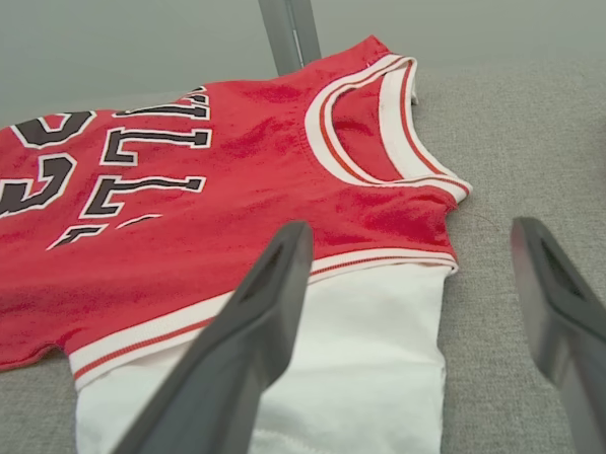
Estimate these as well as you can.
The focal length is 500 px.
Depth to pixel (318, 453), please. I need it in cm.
Depth: 17.5 centimeters.

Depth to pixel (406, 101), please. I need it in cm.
Depth: 32.9 centimeters.

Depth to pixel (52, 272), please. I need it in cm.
Depth: 26.4 centimeters.

